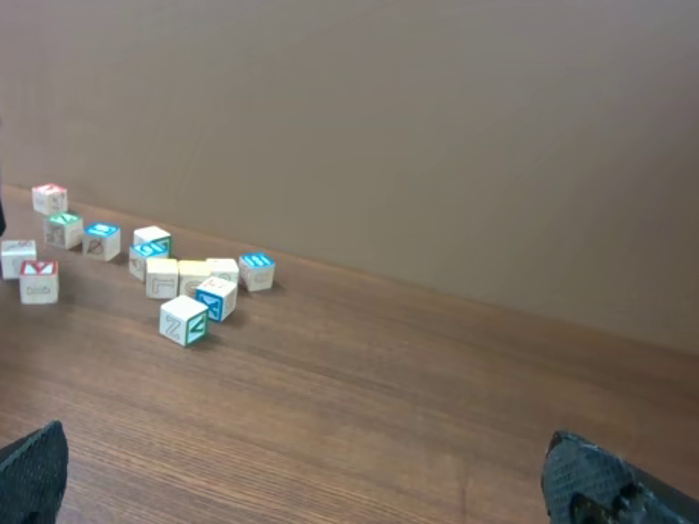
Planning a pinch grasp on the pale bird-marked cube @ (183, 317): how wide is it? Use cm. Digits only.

4.1

